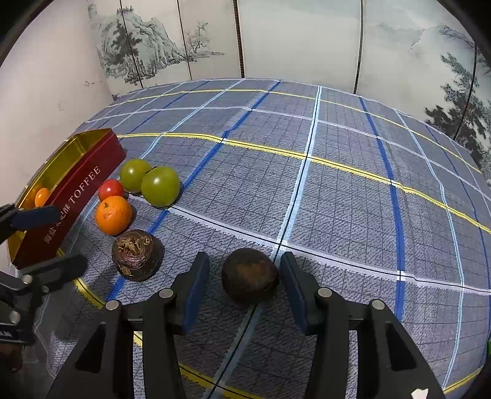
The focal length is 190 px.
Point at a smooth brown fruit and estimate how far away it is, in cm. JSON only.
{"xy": [250, 276], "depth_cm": 9.8}
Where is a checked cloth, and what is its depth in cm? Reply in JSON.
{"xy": [338, 184], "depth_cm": 16.5}
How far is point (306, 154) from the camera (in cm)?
19.6
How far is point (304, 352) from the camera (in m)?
0.085
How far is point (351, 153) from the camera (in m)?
0.195
